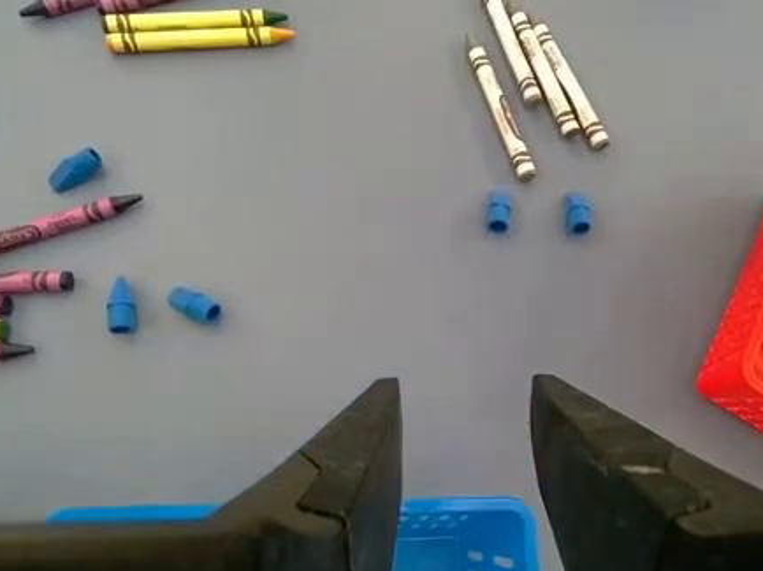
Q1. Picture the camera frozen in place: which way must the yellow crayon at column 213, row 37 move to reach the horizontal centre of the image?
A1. right

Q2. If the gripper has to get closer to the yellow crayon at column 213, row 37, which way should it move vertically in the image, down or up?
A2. up

